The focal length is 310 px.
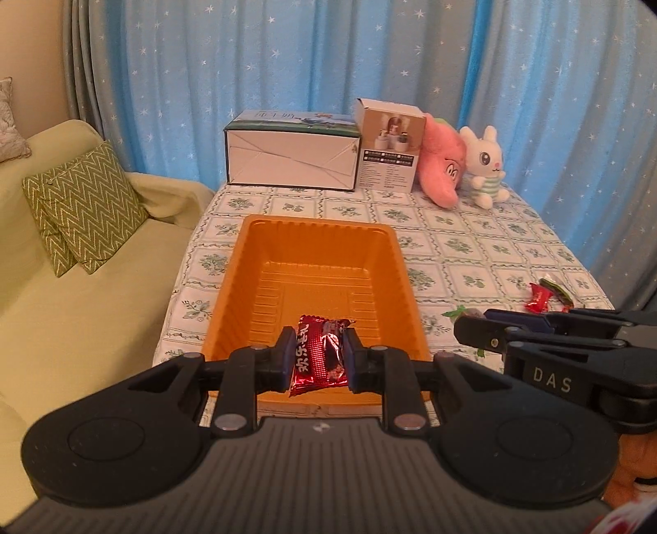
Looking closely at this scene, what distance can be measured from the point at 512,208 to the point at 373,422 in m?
0.805

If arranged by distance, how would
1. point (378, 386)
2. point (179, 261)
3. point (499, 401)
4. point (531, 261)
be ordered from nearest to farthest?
point (499, 401) < point (378, 386) < point (531, 261) < point (179, 261)

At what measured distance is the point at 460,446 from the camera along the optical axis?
0.159 ft

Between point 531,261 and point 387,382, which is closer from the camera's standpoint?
point 387,382

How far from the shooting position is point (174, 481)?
0.039 m

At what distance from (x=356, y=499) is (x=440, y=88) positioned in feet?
2.889

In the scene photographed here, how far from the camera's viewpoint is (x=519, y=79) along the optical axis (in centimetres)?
61.4

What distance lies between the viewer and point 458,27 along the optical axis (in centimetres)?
56.2

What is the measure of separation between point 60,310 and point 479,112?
4.582 feet

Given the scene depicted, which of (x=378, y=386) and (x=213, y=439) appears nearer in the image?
(x=213, y=439)

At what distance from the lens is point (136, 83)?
90.0 cm

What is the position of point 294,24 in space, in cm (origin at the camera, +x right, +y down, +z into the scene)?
(-7.5, -69.2, 70.6)

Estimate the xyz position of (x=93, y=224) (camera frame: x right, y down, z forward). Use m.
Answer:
(-0.789, -0.120, 0.845)

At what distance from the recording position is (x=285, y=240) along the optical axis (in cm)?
44.2

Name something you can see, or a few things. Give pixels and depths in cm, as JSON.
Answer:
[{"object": "white rabbit plush", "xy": [487, 166], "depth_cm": 59.8}, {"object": "orange tray", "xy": [246, 263], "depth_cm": 38.3}, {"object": "pink plush toy", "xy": [442, 169], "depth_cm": 63.0}, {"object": "smaller printed box", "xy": [388, 150], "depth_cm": 61.2}, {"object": "white box", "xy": [292, 158], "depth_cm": 60.1}, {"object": "pale green sofa", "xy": [62, 288], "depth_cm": 75.9}]

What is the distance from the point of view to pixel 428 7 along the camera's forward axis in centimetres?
58.6

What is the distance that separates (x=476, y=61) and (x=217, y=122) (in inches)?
34.19

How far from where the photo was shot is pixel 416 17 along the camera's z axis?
0.620 meters
